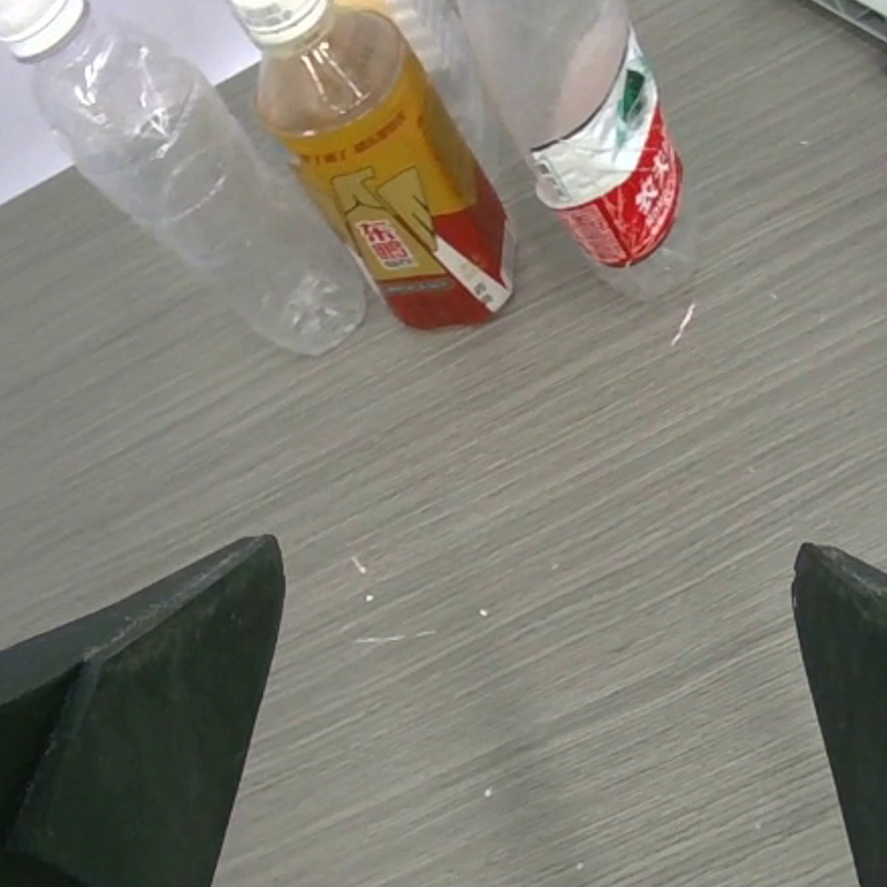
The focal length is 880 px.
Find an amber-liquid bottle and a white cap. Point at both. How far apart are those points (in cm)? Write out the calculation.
Amber-liquid bottle: pixel (351, 106), depth ≈ 31.8 cm
White cap: pixel (284, 13), depth ≈ 29.3 cm
Difference in the image plane ≈ 2.8 cm
Depth difference = 31.8 - 29.3 = 2.5 cm
Distance = sqrt(difference in the image plane^2 + depth difference^2) = sqrt(2.8^2 + 2.5^2) = 3.8 cm
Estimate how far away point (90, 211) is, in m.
0.563
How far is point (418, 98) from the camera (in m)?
0.334
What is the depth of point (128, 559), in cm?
44.2
